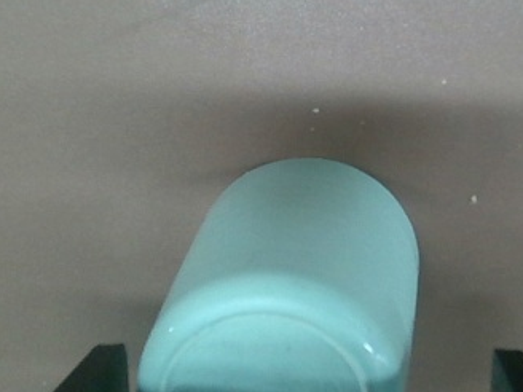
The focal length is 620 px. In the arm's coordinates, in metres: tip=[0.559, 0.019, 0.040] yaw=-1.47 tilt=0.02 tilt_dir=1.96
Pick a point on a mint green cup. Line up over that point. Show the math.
Mint green cup: pixel (283, 351)
Spot straight below the gripper: (315, 363)
Gap right in the picture ~ -0.003 m
Gap up in the picture ~ 0.021 m
Picture right, in the arm's axes = (cos(yaw), sin(yaw)) = (cos(-1.47), sin(-1.47)) = (0.101, -0.995)
Picture up, in the arm's axes = (-sin(yaw), cos(yaw)) = (0.995, 0.101)
Move = gap right * picture right + gap up * picture up = -0.003 * (0.101, -0.995) + 0.021 * (0.995, 0.101) = (0.021, 0.005) m
New position = tip + move = (0.559, 0.019) + (0.021, 0.005) = (0.580, 0.024) m
Distance to move = sqrt(0.021**2 + 0.005**2) = 0.022 m
Lined up before moving (within 0.02 m)? 0.022 >= 0.02, so no
